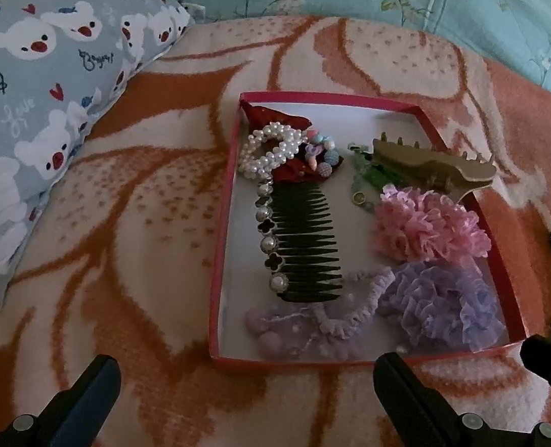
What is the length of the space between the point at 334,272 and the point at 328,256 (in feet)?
0.058

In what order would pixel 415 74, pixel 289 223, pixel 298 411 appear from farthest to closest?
pixel 415 74, pixel 289 223, pixel 298 411

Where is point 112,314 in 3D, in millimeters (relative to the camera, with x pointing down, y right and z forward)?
(69, -128, 217)

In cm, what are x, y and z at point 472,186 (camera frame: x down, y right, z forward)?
(-3.9, 17.7, 24.3)

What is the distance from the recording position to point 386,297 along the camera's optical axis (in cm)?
20.8

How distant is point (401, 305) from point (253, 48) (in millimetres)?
436

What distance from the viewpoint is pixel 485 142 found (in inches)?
13.11

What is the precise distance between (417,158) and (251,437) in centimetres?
25.4

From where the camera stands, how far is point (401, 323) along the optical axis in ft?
0.649

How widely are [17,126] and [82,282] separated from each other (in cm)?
17.8

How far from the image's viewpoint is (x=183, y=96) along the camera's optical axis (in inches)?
15.76

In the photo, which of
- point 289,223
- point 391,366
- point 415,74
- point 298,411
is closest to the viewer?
point 391,366

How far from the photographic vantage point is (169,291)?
23.1cm

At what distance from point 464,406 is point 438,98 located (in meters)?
0.392

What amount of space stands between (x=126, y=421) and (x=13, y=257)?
0.213 m

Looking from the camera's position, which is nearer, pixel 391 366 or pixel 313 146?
pixel 391 366

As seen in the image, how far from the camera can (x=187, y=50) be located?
0.468 metres

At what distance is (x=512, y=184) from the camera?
28.6cm

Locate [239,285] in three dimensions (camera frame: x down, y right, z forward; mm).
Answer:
(45, -27, 229)

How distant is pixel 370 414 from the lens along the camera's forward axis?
0.170 metres

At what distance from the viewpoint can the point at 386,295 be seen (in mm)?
209

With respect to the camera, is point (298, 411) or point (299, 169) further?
point (299, 169)

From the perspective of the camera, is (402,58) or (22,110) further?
(402,58)
